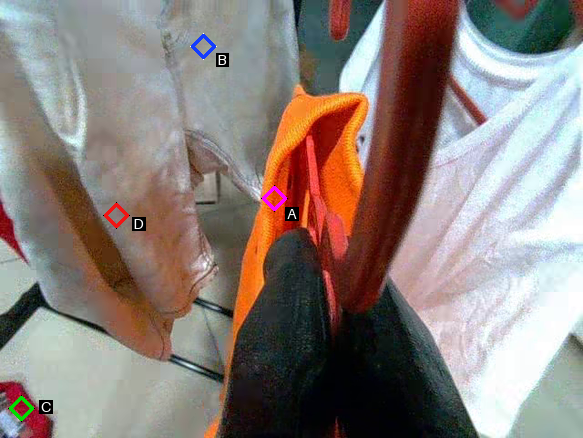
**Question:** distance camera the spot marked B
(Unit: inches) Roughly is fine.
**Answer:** Estimated at 13 in.

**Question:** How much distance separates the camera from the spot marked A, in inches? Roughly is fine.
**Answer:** About 5 in.

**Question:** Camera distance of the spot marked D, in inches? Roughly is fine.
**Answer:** 12 in, roughly.

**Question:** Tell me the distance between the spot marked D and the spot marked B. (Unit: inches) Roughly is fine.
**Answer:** That's roughly 7 in.

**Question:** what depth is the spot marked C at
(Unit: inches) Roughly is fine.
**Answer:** That's 26 in.

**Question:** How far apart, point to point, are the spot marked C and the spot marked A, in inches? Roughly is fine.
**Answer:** They're about 32 in apart.

